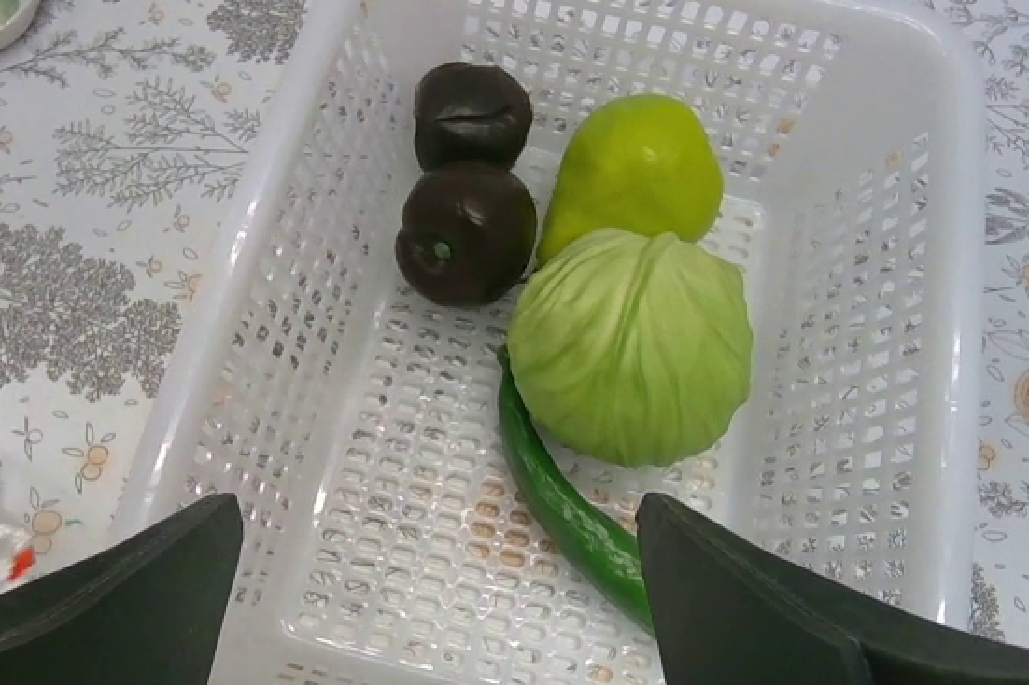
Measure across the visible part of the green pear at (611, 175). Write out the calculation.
Actual span ≈ 7.0 cm
Opposite edges: (554, 184), (715, 160)
Span in the image = √((715 - 554)² + (184 - 160)²) = 163 px
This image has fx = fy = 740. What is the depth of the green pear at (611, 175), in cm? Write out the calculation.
Depth = focal length · actual span / span in the image = 740 · 7.0 / 163 = 31.8 cm
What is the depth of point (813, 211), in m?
0.35
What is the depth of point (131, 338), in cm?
35.5
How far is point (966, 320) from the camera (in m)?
0.26
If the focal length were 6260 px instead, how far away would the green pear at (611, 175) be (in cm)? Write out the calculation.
Depth = focal length · actual span / span in the image = 6260 · 7.0 / 163 = 268.8 cm
